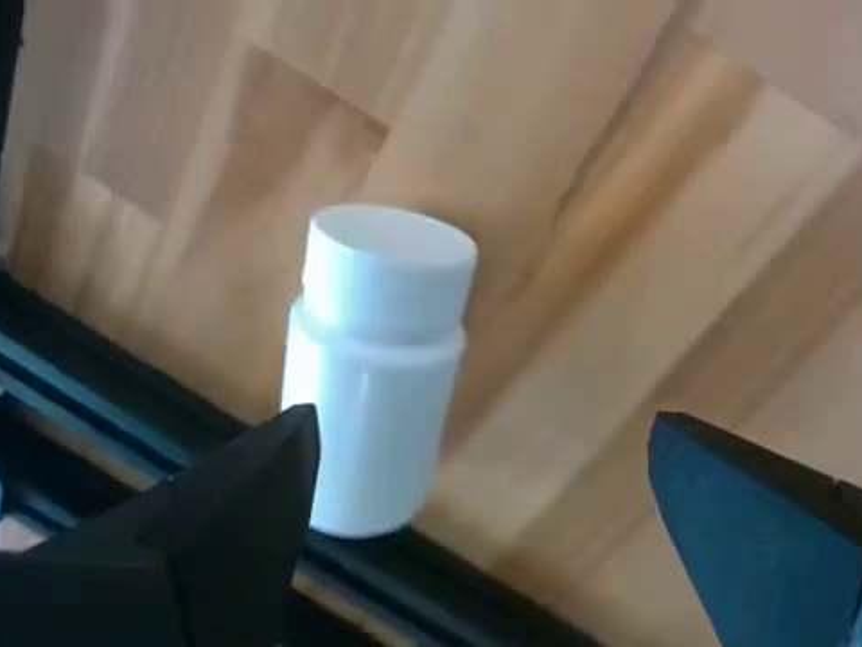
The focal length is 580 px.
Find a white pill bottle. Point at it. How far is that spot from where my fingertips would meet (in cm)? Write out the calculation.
Where the fingertips would meet: at (484, 431), depth: about 11.0 cm
White pill bottle: at (374, 367), depth: about 11.9 cm
Forward = object depth - fingertip depth = 11.9 - 11.0 = 0.9 cm
Right of the fingertips: about -2.2 cm
Down from the fingertips: about -1.1 cm
Distance = sqrt(forward^2 + right^2 + down^2) = sqrt(0.9^2 + (-2.2)^2 + (-1.1)^2) = 2.6 cm
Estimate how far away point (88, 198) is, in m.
0.164
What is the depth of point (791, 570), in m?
0.070
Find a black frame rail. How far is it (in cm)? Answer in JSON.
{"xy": [65, 389], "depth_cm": 16.8}
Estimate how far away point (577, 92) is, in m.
0.126
